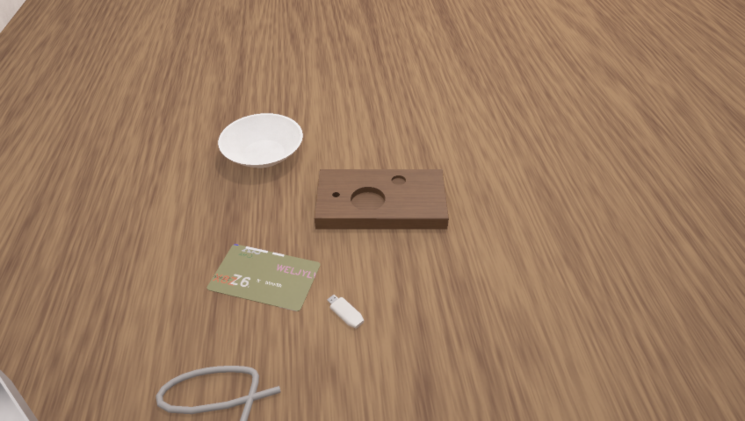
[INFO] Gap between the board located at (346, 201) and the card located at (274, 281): 4 cm
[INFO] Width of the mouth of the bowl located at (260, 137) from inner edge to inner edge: 8 cm
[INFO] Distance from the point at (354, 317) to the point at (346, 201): 13 cm
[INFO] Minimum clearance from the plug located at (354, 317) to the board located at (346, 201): 8 cm
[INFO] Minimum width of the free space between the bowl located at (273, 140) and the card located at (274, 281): 9 cm
